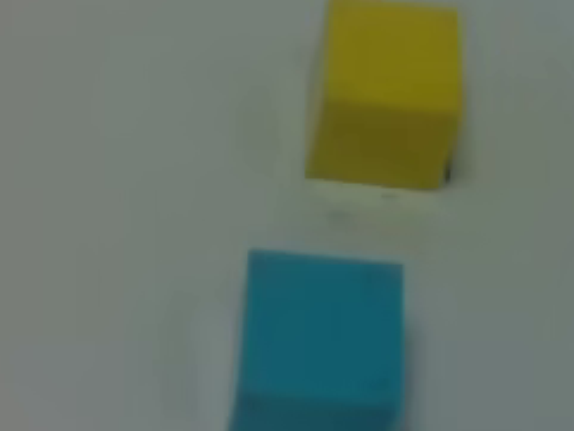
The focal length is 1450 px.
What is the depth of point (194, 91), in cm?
44.6
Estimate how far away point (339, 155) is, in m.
0.425
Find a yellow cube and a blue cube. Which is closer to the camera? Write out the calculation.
Yellow cube: pixel (387, 89), depth ≈ 40.7 cm
Blue cube: pixel (322, 351), depth ≈ 35.7 cm
Compare the depths: 35.7 < 40.7
Answer: blue cube
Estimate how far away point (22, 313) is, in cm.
39.0
